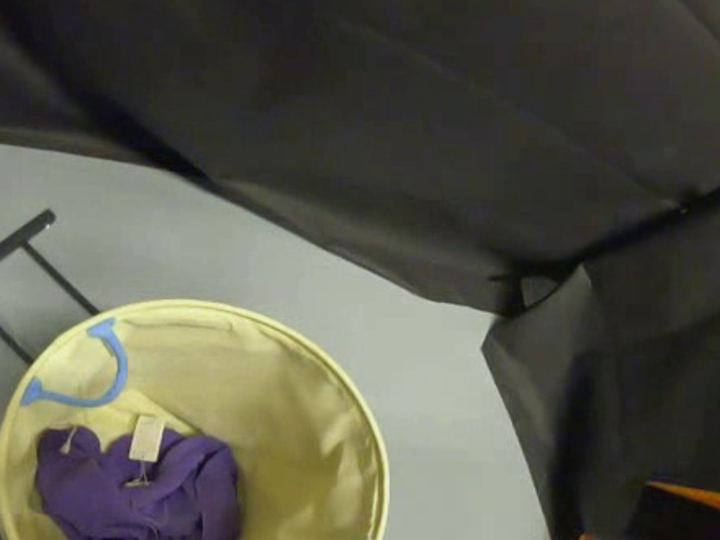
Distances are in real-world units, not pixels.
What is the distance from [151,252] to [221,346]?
49.8 cm

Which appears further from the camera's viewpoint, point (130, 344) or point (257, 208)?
point (257, 208)

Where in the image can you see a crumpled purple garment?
[139, 503]

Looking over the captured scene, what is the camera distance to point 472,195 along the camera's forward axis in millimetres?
936

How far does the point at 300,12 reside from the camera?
2.115 ft

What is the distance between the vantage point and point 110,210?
0.908m

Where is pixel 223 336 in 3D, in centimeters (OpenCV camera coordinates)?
(-12.8, 7.1, 47.7)

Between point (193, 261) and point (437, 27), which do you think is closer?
point (437, 27)

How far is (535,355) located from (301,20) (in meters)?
0.934

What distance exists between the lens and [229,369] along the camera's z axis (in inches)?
20.63

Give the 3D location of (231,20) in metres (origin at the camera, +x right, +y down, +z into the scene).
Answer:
(-0.157, -0.410, 0.657)

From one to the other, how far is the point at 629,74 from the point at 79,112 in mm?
906

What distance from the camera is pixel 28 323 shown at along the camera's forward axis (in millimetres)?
755

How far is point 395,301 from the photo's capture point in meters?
1.107

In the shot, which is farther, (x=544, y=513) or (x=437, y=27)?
(x=544, y=513)

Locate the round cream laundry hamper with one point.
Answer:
(315, 416)

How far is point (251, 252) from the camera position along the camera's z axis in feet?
3.267

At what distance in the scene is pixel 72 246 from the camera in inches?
33.27

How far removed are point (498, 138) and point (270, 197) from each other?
0.437 m
